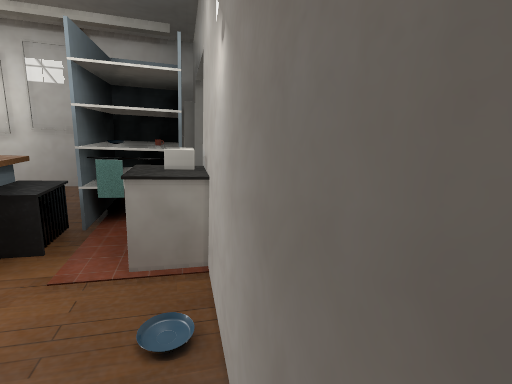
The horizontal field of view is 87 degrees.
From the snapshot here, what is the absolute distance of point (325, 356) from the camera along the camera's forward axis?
0.471 metres

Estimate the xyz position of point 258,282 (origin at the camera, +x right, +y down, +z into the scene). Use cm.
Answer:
(0.8, 29.7, 89.1)

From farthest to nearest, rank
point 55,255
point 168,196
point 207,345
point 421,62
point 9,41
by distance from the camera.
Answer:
1. point 9,41
2. point 55,255
3. point 168,196
4. point 207,345
5. point 421,62

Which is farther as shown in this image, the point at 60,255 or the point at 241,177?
the point at 60,255

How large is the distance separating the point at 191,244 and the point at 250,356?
1733 mm

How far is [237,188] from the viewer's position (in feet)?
4.016

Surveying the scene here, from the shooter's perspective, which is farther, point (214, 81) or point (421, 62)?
point (214, 81)

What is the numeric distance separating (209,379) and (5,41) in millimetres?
6962

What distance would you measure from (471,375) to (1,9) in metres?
6.609

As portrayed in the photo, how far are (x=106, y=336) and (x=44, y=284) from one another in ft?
3.252

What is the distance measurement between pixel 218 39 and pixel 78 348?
2.161 meters

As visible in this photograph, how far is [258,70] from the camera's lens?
87.2 cm

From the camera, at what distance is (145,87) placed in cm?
494.4

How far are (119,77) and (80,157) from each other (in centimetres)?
146.4

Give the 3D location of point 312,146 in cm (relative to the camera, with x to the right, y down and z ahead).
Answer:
(10.7, -8.6, 51.3)

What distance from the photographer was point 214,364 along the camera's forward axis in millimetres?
1604

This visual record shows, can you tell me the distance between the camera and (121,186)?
11.332ft

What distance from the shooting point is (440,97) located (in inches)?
10.14

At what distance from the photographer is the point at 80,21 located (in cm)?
463.5

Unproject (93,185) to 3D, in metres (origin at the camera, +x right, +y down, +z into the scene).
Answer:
(-2.094, -0.084, 3.500)

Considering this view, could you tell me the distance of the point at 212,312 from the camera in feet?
6.764

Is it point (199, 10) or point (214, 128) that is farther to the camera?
point (199, 10)

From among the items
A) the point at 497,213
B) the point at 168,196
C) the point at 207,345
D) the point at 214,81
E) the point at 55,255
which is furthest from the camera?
the point at 55,255
